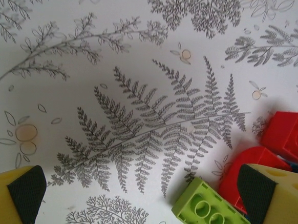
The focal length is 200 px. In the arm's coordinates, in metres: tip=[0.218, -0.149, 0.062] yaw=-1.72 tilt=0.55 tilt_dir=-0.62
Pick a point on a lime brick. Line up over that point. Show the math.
Lime brick: pixel (202, 209)
Going straight down, the gripper lands at: (121, 151)
Gap right in the picture ~ 0.055 m
Gap up in the picture ~ -0.042 m
Picture right, in the arm's axes = (cos(yaw), sin(yaw)) = (cos(-1.72), sin(-1.72)) = (-0.149, -0.989)
Picture up, in the arm's axes = (-sin(yaw), cos(yaw)) = (0.989, -0.149)
Move = gap right * picture right + gap up * picture up = 0.055 * (-0.149, -0.989) + (-0.042) * (0.989, -0.149) = (-0.050, -0.048) m
Goal = tip + move = (0.218, -0.149) + (-0.050, -0.048) = (0.168, -0.197) m
Length of the move = sqrt((-0.050)**2 + (-0.048)**2) = 0.069 m
Lined up before moving (within 0.02 m)? 0.069 >= 0.02, so no
